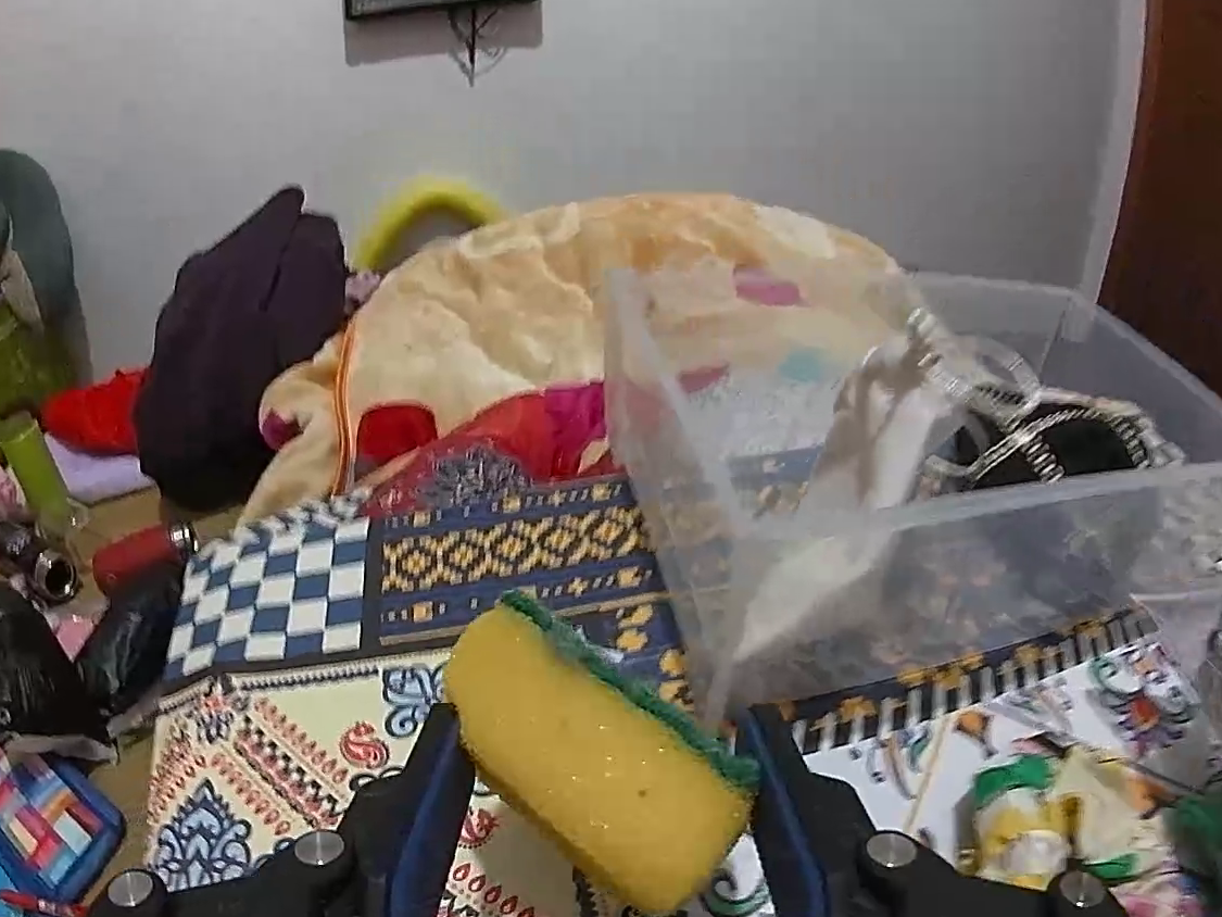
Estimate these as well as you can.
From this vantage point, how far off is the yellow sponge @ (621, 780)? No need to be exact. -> ~10 centimeters
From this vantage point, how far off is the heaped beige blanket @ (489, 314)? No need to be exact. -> ~67 centimeters
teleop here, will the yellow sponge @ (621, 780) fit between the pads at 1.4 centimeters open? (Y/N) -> N
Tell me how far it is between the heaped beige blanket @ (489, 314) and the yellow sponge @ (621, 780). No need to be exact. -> ~65 centimeters
